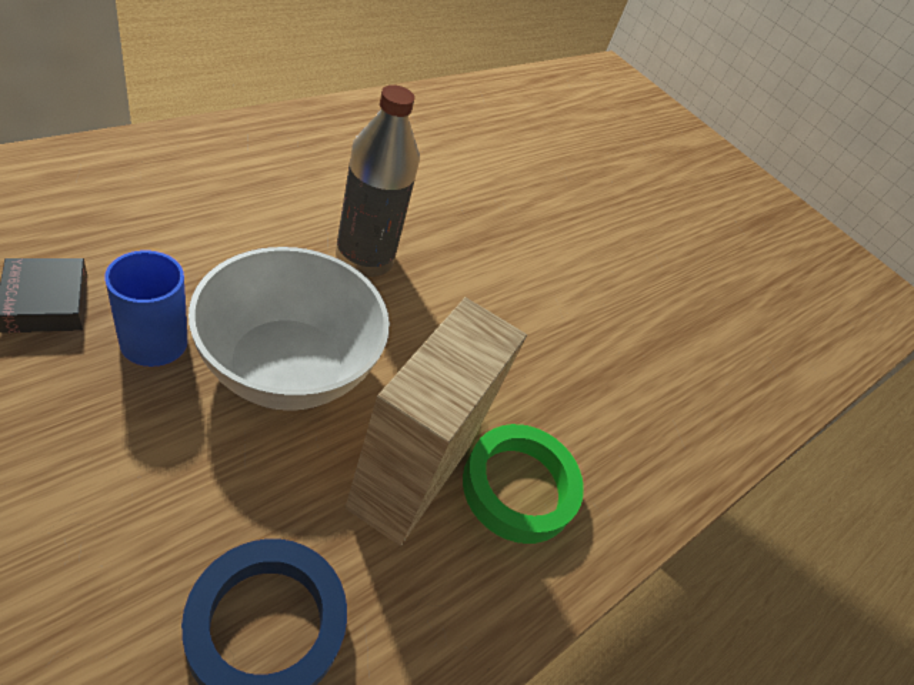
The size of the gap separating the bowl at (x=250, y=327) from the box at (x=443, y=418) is 4.5 cm.
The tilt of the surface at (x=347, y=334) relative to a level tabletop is 57°.
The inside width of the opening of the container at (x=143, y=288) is 5.3 cm.
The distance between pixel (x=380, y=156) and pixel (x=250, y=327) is 20.2 cm.
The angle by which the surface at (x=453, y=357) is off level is 0°.
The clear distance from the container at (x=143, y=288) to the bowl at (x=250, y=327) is 0.7 cm.
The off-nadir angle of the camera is 42°.
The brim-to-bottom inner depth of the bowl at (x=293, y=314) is 6.5 cm.
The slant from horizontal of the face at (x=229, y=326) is 57°.
